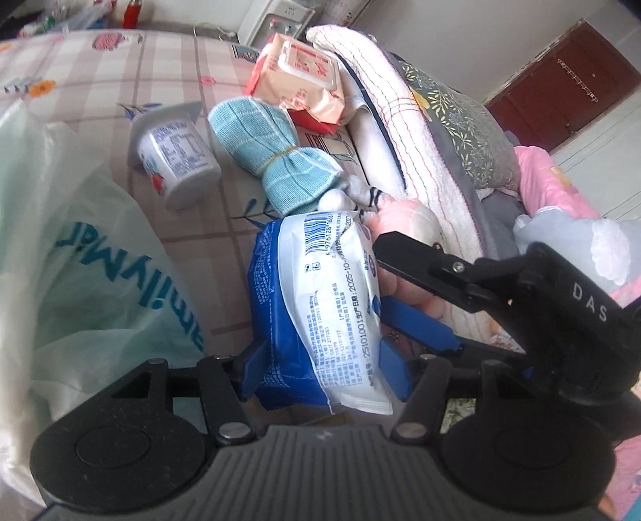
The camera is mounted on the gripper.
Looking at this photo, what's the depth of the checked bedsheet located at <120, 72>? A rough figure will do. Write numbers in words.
two hundred twenty-three millimetres
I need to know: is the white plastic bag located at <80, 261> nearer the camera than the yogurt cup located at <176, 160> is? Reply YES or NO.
YES
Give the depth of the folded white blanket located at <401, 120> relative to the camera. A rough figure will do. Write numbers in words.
three hundred thirty-six millimetres
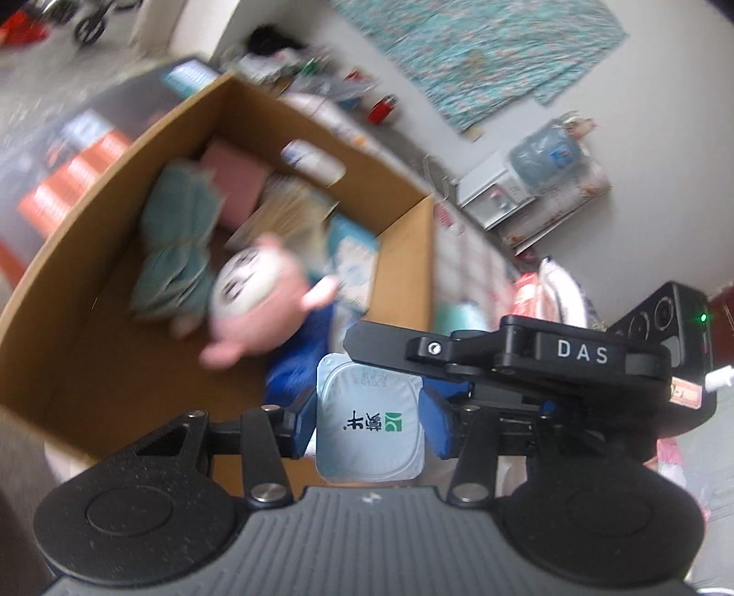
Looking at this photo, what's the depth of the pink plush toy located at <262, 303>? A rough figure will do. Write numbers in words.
two hundred sixty-five millimetres
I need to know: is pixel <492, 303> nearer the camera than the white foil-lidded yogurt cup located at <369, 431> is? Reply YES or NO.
NO
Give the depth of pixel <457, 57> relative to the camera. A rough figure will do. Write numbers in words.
one thousand three hundred fifty-eight millimetres
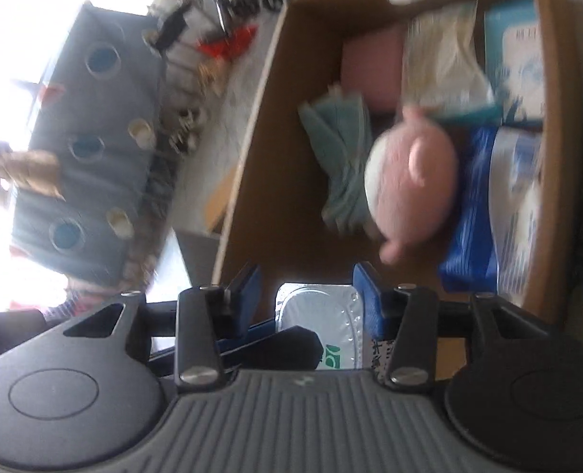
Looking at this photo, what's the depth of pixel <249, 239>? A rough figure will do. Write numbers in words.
three hundred ninety-nine millimetres
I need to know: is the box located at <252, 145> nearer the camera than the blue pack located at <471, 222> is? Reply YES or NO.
NO
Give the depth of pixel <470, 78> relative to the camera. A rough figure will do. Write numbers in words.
two hundred sixty-two millimetres
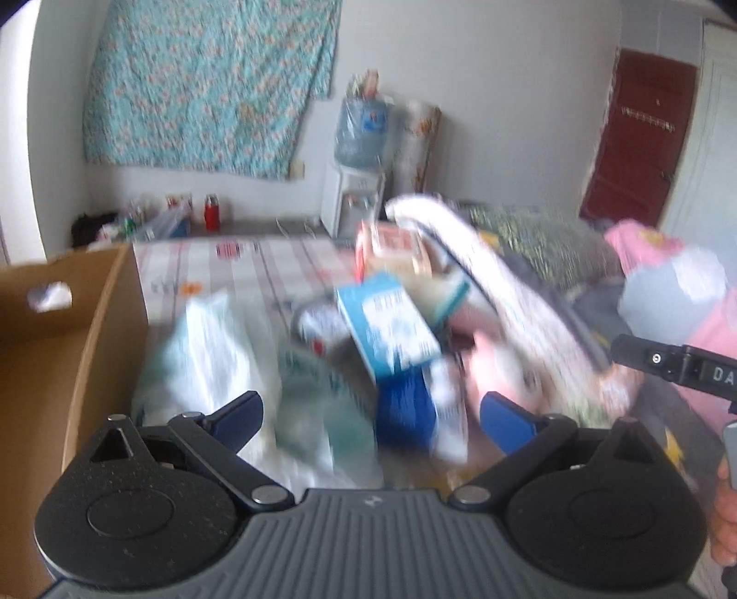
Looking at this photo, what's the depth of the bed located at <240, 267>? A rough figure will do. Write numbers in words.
five hundred twenty-eight millimetres
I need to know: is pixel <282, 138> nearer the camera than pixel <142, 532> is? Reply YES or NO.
NO
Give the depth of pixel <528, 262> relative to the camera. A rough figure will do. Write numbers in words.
five hundred thirty-six millimetres
